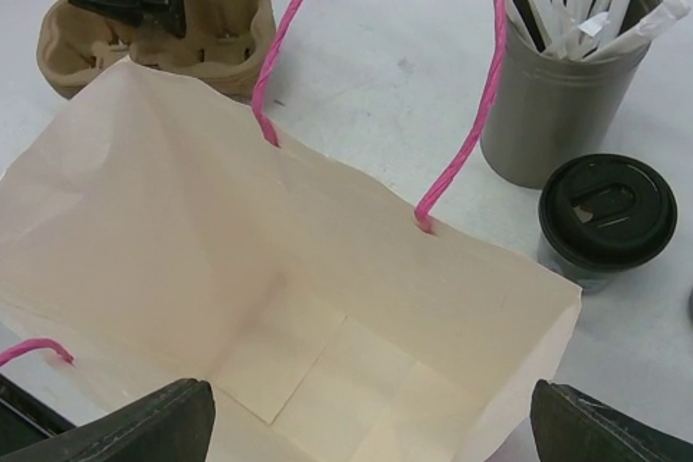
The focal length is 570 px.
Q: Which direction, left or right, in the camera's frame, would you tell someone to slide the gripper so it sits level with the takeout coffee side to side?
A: right
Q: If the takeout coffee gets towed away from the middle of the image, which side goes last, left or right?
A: left
